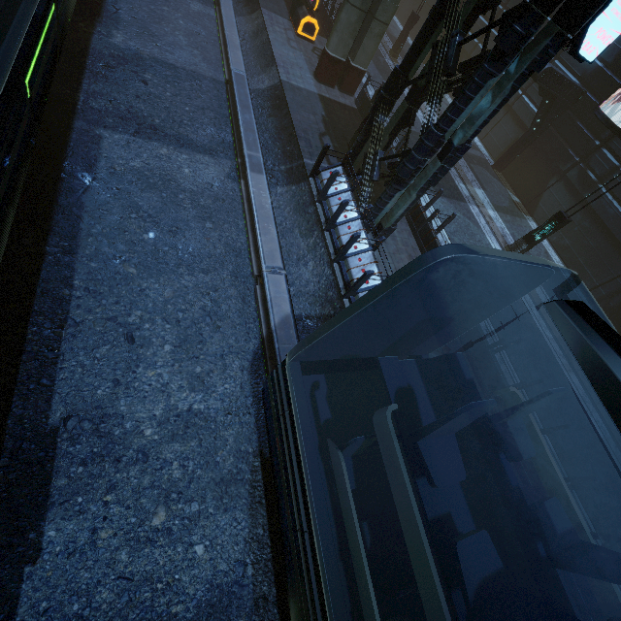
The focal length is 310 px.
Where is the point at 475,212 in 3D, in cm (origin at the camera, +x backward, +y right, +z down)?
(-1505, 802, -477)

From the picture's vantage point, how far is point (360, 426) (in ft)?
17.2

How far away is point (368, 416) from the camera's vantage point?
5.41 metres

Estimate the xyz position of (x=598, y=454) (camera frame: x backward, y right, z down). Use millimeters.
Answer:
(-9930, 9200, 4608)

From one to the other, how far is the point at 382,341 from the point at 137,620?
229 inches

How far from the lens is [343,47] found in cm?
1359

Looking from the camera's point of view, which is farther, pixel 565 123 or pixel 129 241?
pixel 565 123

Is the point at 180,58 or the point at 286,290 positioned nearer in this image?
the point at 286,290

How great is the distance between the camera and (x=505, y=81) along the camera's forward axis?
6648 millimetres

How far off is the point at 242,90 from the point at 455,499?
1453 centimetres

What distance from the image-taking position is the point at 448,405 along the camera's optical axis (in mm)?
4012

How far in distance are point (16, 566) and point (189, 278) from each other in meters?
5.93

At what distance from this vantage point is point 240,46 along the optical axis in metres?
14.0

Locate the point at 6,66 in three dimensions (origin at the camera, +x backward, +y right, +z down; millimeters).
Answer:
(-5000, -4898, -3930)

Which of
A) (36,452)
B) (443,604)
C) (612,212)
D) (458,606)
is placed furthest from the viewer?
(612,212)

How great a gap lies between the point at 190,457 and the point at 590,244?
1991cm

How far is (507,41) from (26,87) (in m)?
9.17

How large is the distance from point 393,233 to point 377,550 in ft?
31.1

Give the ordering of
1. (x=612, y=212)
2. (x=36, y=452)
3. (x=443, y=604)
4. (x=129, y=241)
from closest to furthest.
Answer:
(x=443, y=604)
(x=36, y=452)
(x=129, y=241)
(x=612, y=212)

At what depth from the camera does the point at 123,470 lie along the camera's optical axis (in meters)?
5.69

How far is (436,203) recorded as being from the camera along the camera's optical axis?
1373 cm

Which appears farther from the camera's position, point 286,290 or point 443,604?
point 286,290

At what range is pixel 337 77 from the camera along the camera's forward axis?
14570mm
